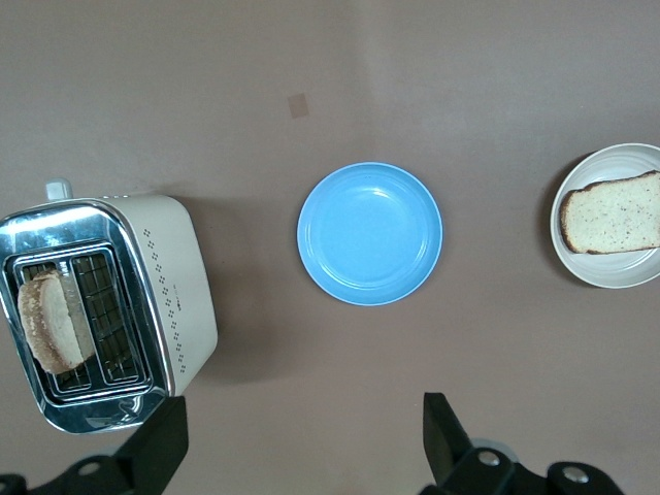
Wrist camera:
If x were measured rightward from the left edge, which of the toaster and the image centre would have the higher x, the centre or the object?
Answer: The centre.
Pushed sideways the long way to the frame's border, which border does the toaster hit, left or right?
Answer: Right.
